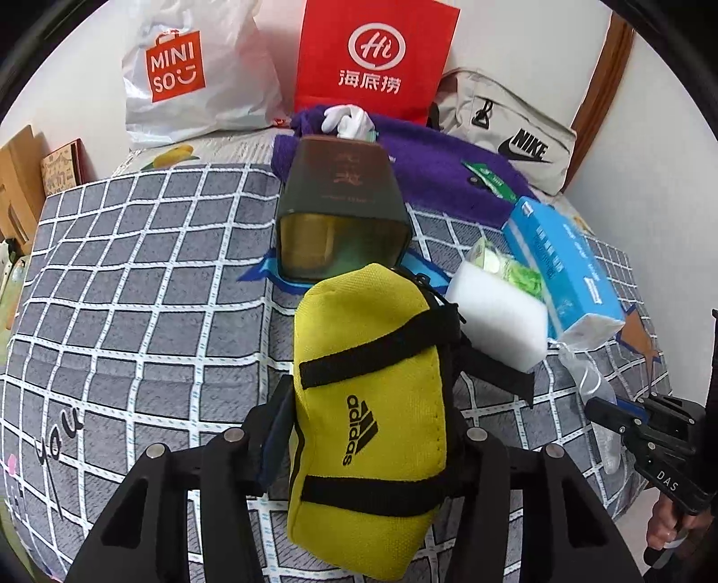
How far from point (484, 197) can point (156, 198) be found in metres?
0.34

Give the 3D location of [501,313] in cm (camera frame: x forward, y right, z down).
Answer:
(16.5, 9.8, 0.1)

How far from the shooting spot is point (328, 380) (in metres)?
0.09

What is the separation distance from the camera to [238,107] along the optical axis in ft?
0.92

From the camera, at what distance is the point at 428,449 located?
0.07 metres

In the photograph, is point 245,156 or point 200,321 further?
point 245,156

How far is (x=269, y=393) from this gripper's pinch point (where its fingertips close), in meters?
0.05

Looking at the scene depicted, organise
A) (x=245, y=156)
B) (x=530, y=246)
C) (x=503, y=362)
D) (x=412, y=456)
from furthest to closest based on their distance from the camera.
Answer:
(x=245, y=156), (x=530, y=246), (x=503, y=362), (x=412, y=456)

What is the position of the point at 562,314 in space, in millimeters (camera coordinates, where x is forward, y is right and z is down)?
(185, 176, 3)

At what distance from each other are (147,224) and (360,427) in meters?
0.25

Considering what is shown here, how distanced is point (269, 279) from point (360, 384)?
0.377 feet

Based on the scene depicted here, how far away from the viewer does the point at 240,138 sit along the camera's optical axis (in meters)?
0.31

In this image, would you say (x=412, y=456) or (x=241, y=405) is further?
(x=241, y=405)

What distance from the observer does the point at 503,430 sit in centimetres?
15.1

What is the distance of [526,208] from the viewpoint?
0.24 m

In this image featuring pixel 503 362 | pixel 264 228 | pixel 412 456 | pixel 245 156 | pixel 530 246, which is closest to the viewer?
pixel 412 456

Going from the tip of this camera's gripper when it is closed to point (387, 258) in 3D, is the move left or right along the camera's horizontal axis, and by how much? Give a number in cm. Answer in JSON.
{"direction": "right", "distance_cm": 2.2}

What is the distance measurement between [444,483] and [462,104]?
53.7 centimetres

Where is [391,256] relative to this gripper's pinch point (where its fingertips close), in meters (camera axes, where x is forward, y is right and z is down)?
(0.044, 0.024, -0.070)

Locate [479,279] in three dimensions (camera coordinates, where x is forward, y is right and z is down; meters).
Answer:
(0.179, 0.088, -0.023)

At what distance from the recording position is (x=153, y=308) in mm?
153

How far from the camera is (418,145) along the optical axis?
14.85 inches

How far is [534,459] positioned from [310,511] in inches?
2.90

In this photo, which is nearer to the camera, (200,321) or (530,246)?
(200,321)

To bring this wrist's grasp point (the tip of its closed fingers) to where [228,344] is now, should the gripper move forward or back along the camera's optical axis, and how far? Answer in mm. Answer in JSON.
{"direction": "forward", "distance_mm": 19}

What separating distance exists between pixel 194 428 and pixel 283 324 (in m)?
0.08

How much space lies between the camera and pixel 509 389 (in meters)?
0.17
